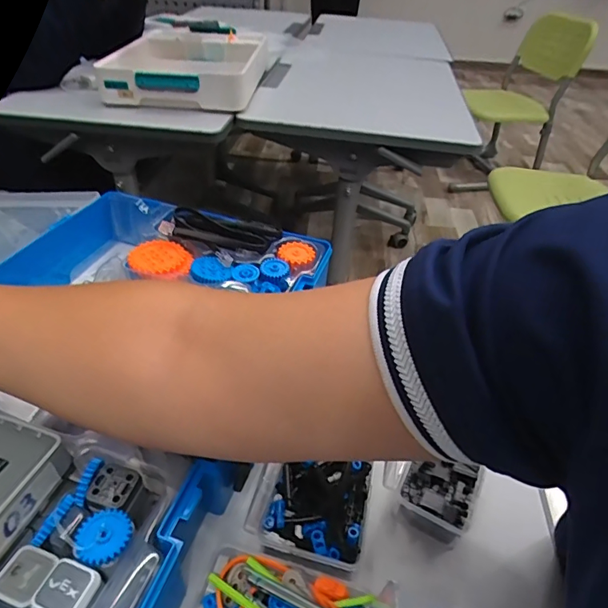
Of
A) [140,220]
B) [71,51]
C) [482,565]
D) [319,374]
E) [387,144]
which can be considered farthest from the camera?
[71,51]

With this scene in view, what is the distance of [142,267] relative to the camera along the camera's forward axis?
40.2cm

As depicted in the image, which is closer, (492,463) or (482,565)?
(492,463)

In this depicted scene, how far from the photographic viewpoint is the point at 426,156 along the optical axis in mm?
882

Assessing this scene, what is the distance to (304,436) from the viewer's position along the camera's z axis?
0.20 m

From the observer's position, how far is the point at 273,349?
0.20m

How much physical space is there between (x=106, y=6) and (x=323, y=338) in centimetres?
104.8

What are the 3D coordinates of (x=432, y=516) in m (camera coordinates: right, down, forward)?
(0.082, 0.135, 0.293)

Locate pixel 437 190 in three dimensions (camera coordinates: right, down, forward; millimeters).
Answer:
(581, -498, 1980)

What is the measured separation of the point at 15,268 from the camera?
0.48m

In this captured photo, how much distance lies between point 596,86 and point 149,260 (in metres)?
2.24

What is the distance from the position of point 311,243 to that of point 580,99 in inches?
82.13

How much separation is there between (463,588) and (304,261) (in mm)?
275

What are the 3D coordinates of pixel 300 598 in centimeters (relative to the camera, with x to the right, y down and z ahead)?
(-0.2, 15.9, 24.9)

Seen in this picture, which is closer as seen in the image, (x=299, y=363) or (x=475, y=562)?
(x=299, y=363)

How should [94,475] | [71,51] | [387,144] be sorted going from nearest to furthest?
[94,475], [387,144], [71,51]

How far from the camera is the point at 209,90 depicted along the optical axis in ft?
2.76

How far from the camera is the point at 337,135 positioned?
0.85 metres

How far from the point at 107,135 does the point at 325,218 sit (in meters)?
1.00

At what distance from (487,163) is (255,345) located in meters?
2.10

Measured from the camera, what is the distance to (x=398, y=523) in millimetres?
315

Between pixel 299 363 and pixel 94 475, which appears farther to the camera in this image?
pixel 94 475

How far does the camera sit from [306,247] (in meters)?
0.44
